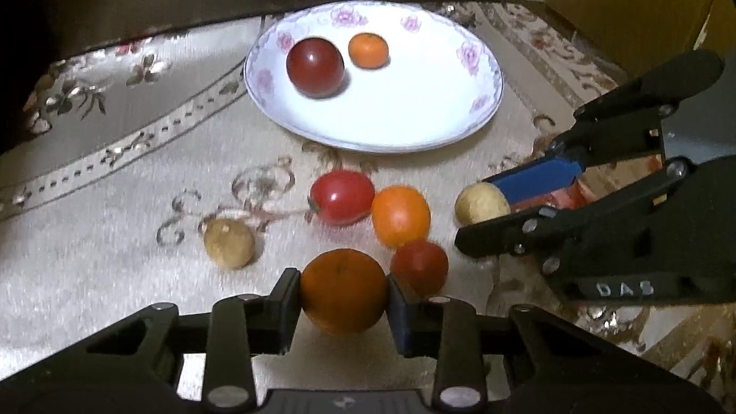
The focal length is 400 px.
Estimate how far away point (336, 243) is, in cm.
21.1
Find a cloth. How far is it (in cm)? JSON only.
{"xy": [143, 141], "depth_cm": 25.3}
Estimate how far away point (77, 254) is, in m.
0.192
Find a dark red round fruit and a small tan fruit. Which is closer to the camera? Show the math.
Dark red round fruit: at (314, 62), depth ≈ 25.4 cm
Small tan fruit: at (229, 239), depth ≈ 18.6 cm
Depths: 18.6 < 25.4
Answer: small tan fruit
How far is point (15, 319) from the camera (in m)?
0.157
